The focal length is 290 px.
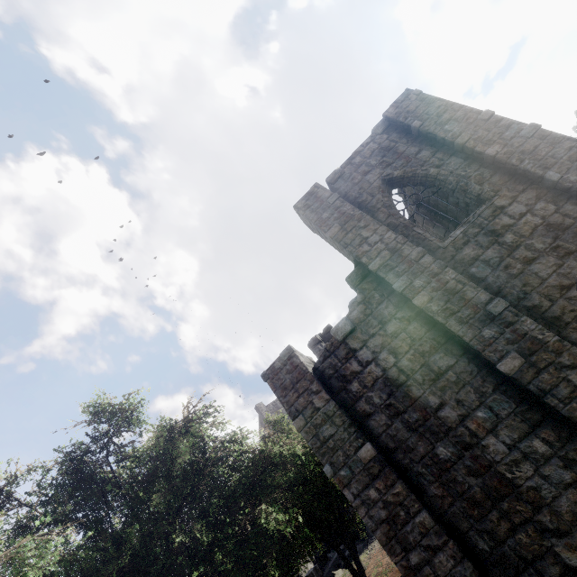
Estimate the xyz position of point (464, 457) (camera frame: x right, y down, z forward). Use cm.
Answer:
(399, 383, 654)

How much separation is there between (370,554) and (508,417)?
27.1m

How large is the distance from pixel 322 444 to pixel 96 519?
7678 millimetres

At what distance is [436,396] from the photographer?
714cm

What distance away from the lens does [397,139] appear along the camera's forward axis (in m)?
10.3

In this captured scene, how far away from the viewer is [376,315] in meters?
8.43

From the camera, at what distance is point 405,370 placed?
7625 millimetres

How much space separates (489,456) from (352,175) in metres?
9.22

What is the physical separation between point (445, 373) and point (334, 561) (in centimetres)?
3291

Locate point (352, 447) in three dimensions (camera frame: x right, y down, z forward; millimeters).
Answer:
(1611, 4033, 7312)

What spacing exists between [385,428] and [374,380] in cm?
120

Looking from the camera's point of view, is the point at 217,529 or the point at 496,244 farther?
the point at 217,529

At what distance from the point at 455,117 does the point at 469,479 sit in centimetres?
1023

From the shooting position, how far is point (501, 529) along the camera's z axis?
19.4ft

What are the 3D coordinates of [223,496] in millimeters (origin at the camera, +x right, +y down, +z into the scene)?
(-2282, 7254, 10070)

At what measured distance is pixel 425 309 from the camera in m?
7.60

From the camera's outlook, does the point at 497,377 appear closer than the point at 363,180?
Yes

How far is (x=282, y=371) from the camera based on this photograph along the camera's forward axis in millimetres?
8836

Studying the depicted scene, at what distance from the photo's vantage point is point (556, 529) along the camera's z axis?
18.4ft

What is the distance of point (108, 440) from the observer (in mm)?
10148

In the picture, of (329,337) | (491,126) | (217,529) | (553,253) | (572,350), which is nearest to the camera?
(572,350)

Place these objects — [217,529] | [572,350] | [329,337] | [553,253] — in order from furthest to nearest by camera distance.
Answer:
1. [329,337]
2. [217,529]
3. [553,253]
4. [572,350]
